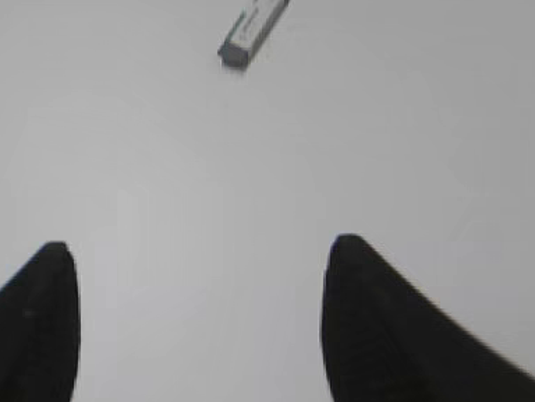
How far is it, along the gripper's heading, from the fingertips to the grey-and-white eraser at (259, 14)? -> About 291 millimeters.
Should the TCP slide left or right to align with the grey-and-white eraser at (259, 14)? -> Right!
